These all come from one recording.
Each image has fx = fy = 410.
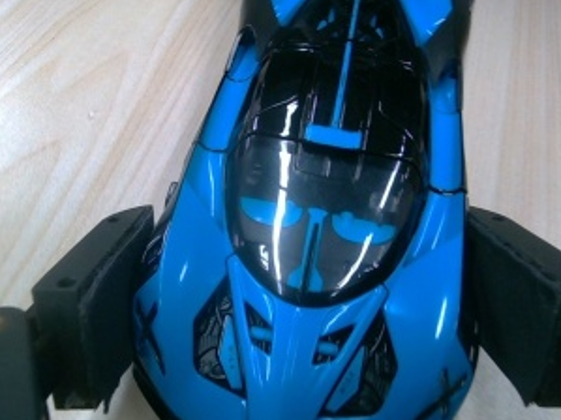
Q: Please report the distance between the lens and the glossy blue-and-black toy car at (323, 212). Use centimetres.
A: ~7.4 cm.
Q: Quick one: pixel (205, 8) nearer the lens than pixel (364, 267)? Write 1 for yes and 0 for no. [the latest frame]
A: 0
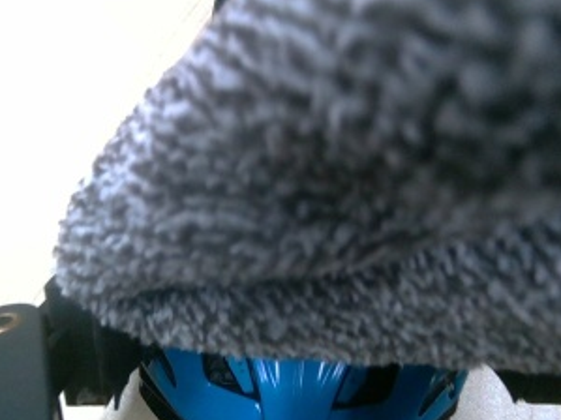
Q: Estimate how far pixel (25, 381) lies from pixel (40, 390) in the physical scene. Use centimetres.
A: ~0.3 cm.
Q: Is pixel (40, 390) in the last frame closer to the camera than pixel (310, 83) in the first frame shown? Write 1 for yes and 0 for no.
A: 1
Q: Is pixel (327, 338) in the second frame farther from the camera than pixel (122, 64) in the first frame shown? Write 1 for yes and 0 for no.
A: 0
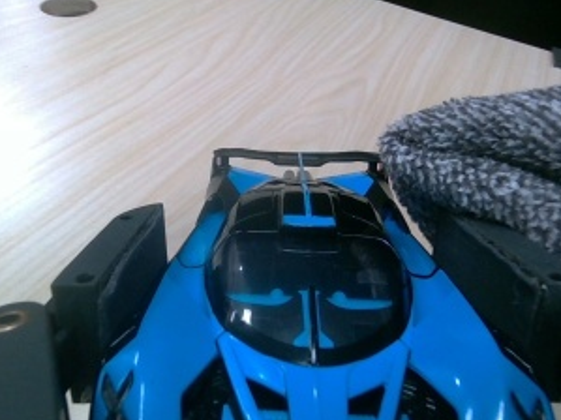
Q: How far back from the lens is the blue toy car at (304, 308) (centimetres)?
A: ~6.9 cm.
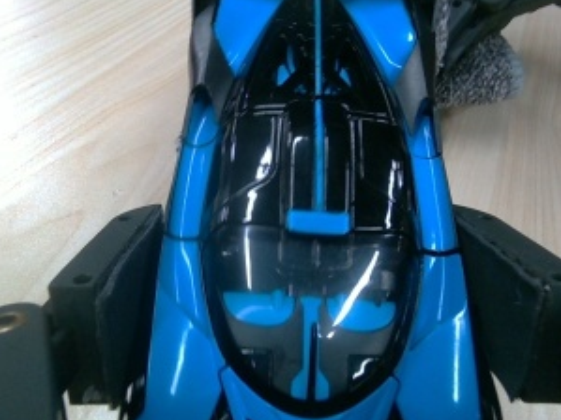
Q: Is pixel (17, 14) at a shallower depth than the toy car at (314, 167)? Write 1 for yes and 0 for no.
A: 0
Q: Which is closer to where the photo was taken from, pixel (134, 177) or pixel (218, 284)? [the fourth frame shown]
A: Pixel (218, 284).
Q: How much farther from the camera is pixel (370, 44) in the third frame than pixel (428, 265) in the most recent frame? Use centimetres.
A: 31.4 cm.
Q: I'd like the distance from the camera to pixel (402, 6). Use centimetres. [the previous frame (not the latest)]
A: ~47.0 cm.
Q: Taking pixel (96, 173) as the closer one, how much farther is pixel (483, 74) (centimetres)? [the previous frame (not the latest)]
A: ~15.1 cm.
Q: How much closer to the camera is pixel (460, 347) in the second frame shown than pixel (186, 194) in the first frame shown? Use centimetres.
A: 2.4 cm.
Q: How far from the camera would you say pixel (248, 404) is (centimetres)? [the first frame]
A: ~6.7 cm.
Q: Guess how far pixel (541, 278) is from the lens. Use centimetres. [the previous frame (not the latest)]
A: ~6.6 cm.
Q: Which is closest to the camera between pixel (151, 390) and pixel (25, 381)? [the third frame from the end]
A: Pixel (25, 381).
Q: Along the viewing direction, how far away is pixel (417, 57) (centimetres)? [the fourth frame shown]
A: ~8.8 cm.
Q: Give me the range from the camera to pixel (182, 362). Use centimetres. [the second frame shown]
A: ~8.9 cm.
